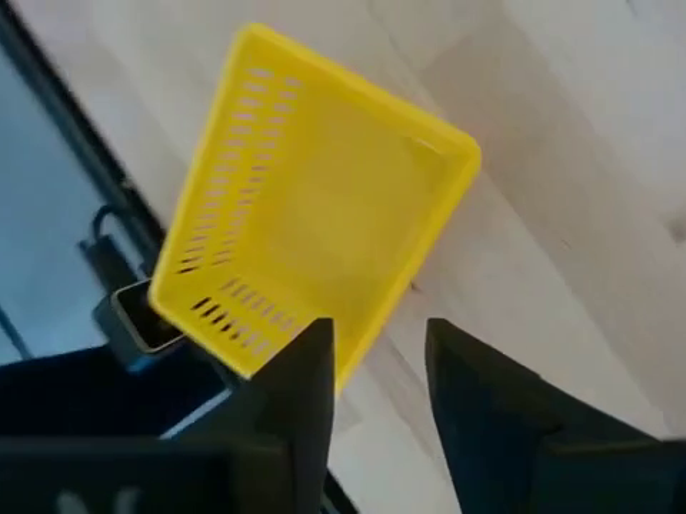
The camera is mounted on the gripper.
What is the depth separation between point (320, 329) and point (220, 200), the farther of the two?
15.2 cm.

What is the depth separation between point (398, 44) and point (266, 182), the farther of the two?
4.4 cm.

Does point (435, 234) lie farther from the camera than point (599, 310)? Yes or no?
No.

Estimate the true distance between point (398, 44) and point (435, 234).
10.2 cm.

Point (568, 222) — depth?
21.6 cm.

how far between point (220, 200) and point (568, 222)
17.2 cm.

